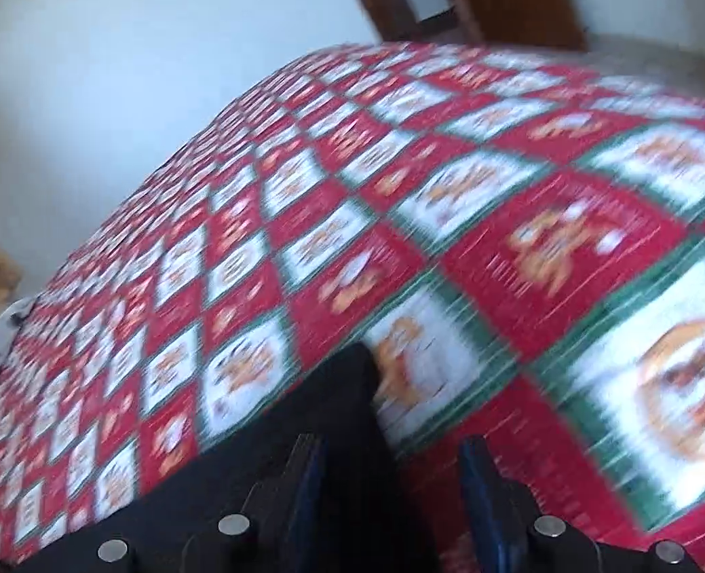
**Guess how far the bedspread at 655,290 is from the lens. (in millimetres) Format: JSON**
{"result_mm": 123}

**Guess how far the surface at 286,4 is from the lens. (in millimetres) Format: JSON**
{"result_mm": 1993}

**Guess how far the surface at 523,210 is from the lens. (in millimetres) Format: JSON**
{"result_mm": 201}

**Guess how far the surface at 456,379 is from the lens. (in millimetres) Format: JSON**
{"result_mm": 158}

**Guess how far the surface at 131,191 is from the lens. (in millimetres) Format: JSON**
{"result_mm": 2233}

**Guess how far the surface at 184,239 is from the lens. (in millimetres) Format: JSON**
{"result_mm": 612}

